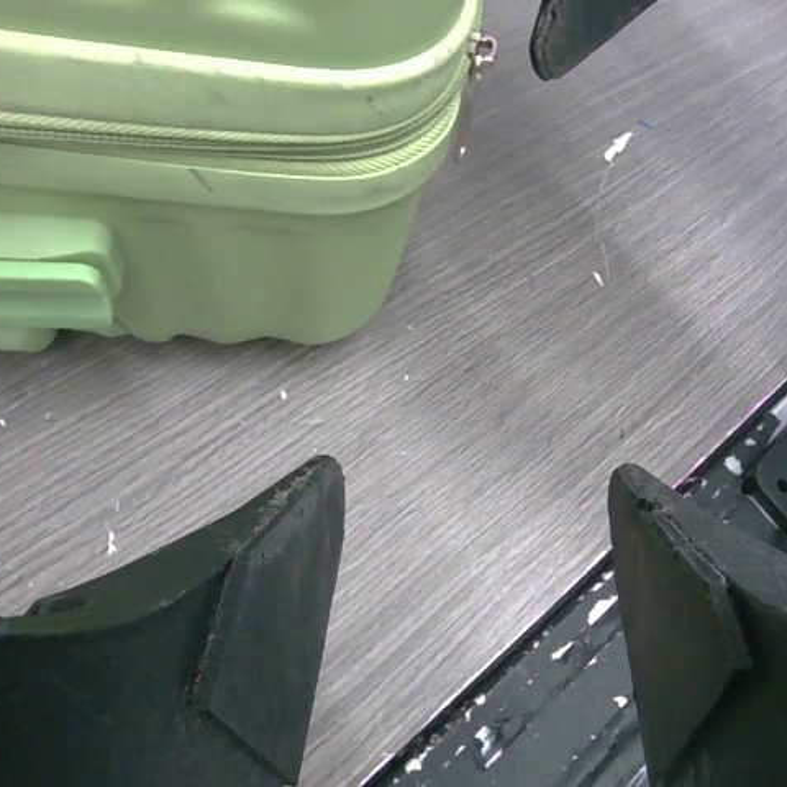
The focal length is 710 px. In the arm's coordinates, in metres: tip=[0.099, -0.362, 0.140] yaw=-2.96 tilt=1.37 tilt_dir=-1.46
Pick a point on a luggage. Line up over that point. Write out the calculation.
Luggage: at (136, 168)
Spot straight below the gripper: (376, 601)
Gap right in the image ~ -0.080 m
Gap up in the image ~ 0.069 m
Image right, in the arm's axes = (cos(yaw), sin(yaw)) = (cos(-2.96), sin(-2.96)) = (-0.984, -0.181)
Image up, in the arm's axes = (-sin(yaw), cos(yaw)) = (0.181, -0.984)
Move = gap right * image right + gap up * image up = -0.080 * (-0.984, -0.181) + 0.069 * (0.181, -0.984) = (0.091, -0.053) m
Goal = tip + move = (0.099, -0.362) + (0.091, -0.053) = (0.190, -0.415) m
Length of the move = sqrt(0.091**2 + (-0.053)**2) = 0.105 m
Already lined up (within 0.02 m)? 0.105 >= 0.02, so no
